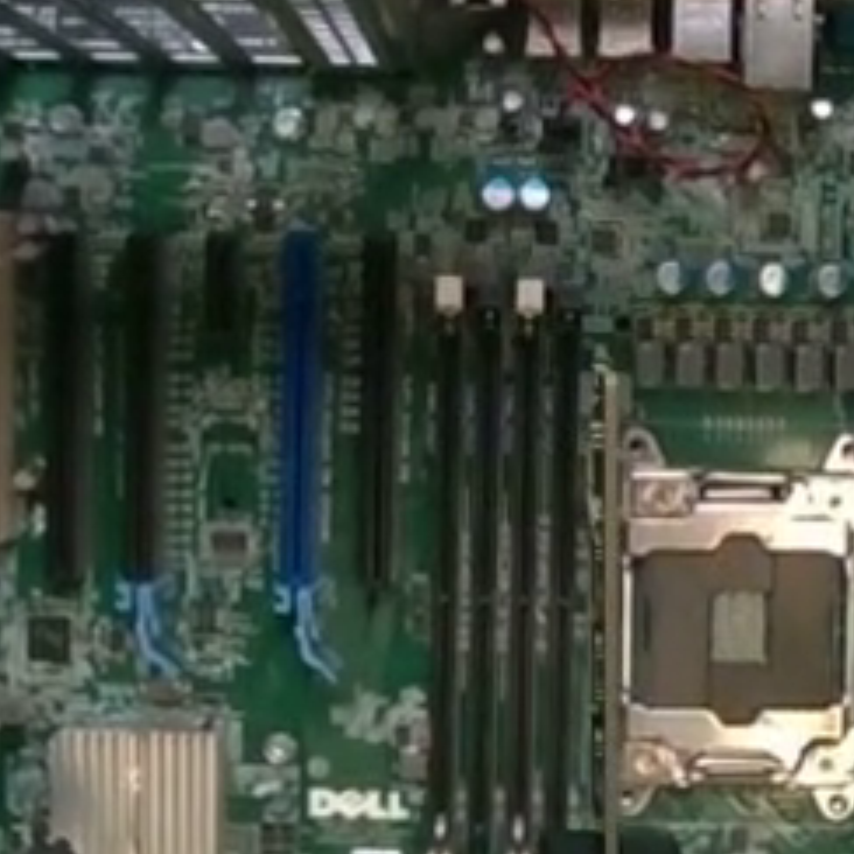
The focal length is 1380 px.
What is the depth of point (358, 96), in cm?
36.4
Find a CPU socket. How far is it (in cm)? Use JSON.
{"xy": [757, 568], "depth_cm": 36.5}
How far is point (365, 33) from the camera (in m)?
0.31
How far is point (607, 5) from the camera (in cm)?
34.6
